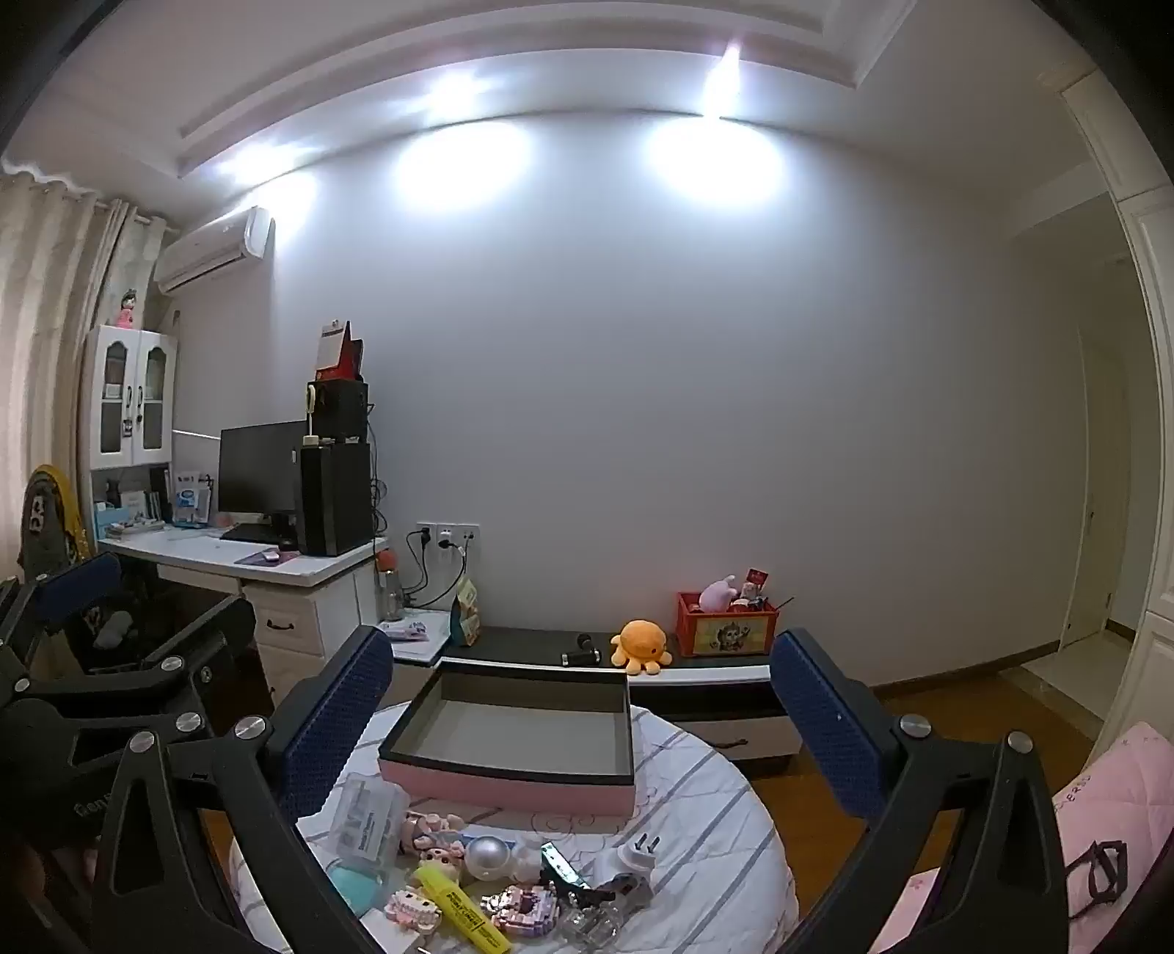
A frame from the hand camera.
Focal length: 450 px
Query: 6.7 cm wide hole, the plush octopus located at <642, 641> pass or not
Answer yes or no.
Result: no
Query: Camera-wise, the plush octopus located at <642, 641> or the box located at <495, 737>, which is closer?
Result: box
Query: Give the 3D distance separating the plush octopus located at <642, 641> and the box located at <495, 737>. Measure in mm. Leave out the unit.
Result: 860
